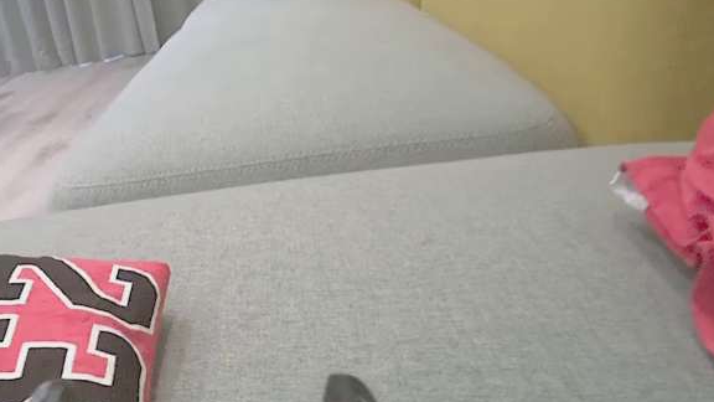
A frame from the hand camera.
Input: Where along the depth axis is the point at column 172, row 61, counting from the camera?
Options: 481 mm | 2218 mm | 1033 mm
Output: 1033 mm
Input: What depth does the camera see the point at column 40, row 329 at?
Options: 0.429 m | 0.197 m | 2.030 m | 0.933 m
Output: 0.197 m
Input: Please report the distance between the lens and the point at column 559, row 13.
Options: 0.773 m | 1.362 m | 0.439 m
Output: 0.773 m
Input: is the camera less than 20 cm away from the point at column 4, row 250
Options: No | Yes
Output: No
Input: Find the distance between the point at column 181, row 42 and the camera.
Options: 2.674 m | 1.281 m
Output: 1.281 m
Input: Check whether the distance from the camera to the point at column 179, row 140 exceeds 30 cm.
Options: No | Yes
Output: Yes
